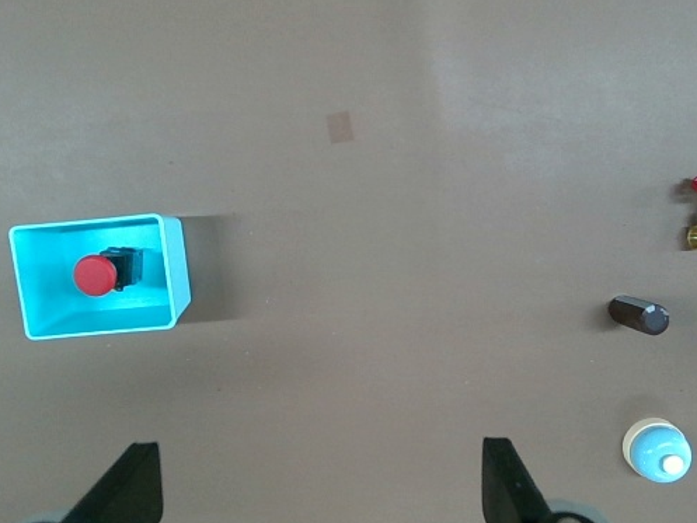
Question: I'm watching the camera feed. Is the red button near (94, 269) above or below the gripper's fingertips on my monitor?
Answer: Above.

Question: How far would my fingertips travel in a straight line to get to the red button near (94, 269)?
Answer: 40.0 centimetres.

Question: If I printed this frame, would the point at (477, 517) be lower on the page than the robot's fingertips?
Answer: Yes.

